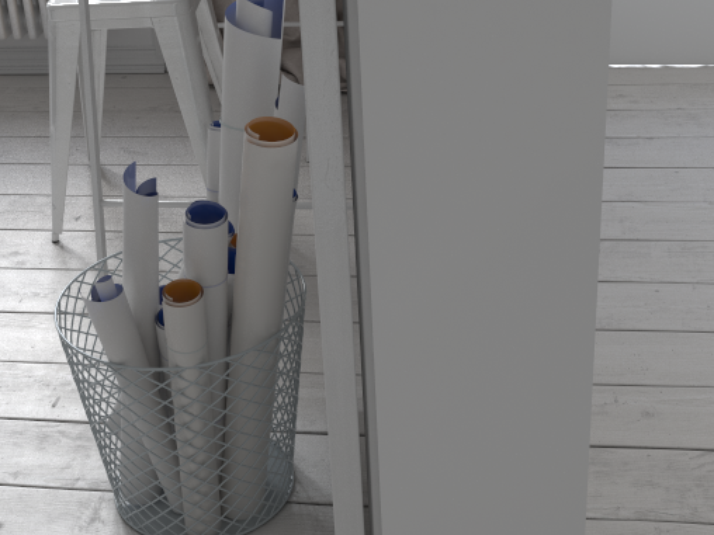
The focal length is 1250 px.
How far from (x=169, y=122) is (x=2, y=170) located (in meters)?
0.47

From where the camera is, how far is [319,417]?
215cm

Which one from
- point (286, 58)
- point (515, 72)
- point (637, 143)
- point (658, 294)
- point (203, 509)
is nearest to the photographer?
point (515, 72)

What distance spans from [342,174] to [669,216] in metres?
1.65

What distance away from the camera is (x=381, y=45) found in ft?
3.76

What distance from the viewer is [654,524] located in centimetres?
190

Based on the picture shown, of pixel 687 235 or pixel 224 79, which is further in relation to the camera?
pixel 687 235

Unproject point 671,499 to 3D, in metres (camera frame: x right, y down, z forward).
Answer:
(0.48, 0.35, 1.95)

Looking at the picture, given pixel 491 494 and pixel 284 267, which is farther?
pixel 284 267

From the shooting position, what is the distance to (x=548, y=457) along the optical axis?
53.5 inches

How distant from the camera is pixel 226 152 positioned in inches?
71.0

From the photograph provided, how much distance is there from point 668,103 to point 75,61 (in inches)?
61.1

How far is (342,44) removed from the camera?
340cm

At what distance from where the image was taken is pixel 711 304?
7.92ft

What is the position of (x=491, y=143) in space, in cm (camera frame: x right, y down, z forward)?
(13, -12, 118)

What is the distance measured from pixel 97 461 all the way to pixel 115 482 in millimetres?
194

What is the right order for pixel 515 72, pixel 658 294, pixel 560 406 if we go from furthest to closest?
pixel 658 294, pixel 560 406, pixel 515 72

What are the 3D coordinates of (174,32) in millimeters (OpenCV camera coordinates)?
(-376, -485, 2538)

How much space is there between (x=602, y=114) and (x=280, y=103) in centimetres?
65

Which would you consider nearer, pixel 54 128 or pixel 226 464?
pixel 226 464

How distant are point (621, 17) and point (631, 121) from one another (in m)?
0.42

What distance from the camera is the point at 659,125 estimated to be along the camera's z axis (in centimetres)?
314

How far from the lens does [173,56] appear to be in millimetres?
2560
